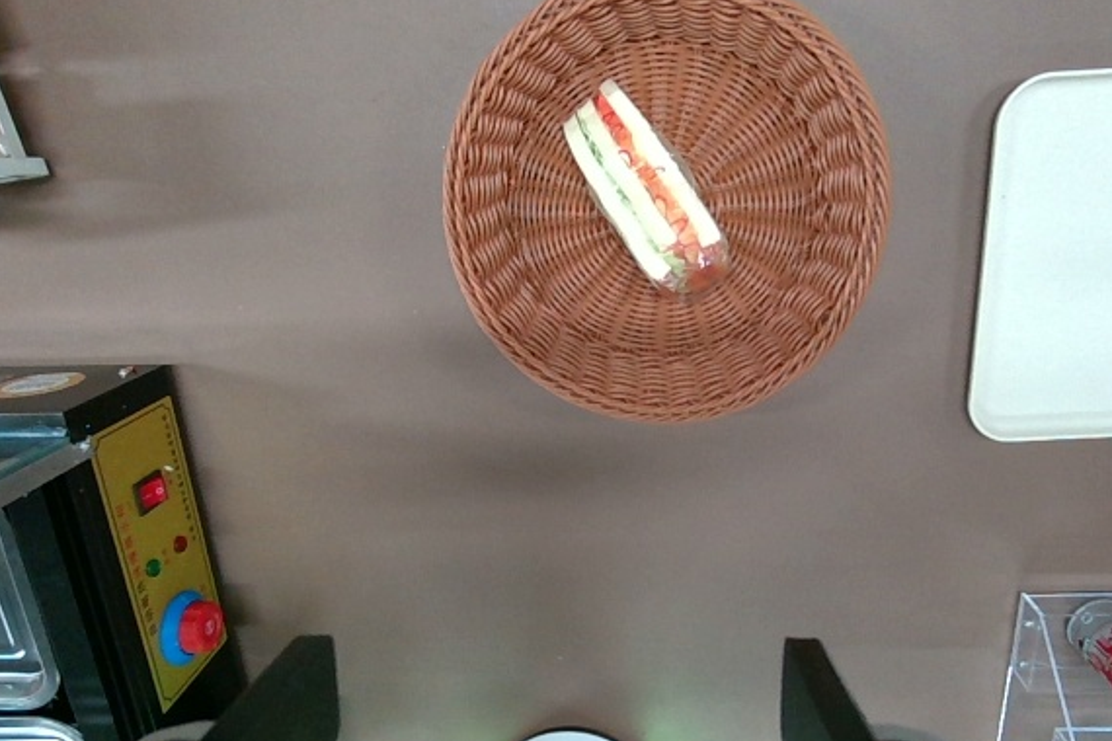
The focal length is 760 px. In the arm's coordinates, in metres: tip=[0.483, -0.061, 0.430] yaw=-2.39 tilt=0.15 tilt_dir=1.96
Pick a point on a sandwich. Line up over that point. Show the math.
Sandwich: at (646, 188)
Going straight down, the gripper lands at: (631, 306)
Offset right in the picture ≈ 0.013 m
Offset up in the picture ≈ 0.087 m
Picture right, in the arm's axes = (cos(yaw), sin(yaw)) = (cos(-2.39), sin(-2.39)) = (-0.731, -0.683)
Picture up, in the arm's axes = (-sin(yaw), cos(yaw)) = (0.683, -0.731)
Move = offset right × picture right + offset up × picture up = 0.013 × (-0.731, -0.683) + 0.087 × (0.683, -0.731) = (0.050, -0.072) m
Goal = tip + move = (0.483, -0.061) + (0.050, -0.072) = (0.533, -0.133) m
Length of the move = √(0.050² + (-0.072)²) = 0.088 m
Lined up before the move (within 0.02 m)? 0.088 ≥ 0.02, so no
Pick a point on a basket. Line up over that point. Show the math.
Basket: at (773, 309)
Going straight down, the gripper lands at: (631, 306)
Offset right in the picture ≈ 0.103 m
Offset up in the picture ≈ -0.002 m
Picture right, in the arm's axes = (cos(yaw), sin(yaw)) = (cos(-2.39), sin(-2.39)) = (-0.731, -0.683)
Picture up, in the arm's axes = (-sin(yaw), cos(yaw)) = (0.683, -0.731)
Move = offset right × picture right + offset up × picture up = 0.103 × (-0.731, -0.683) + (-0.002) × (0.683, -0.731) = (-0.077, -0.069) m
Goal = tip + move = (0.483, -0.061) + (-0.077, -0.069) = (0.406, -0.130) m
Length of the move = √((-0.077)² + (-0.069)²) = 0.103 m
Lined up before the move (within 0.02 m)? 0.103 ≥ 0.02, so no
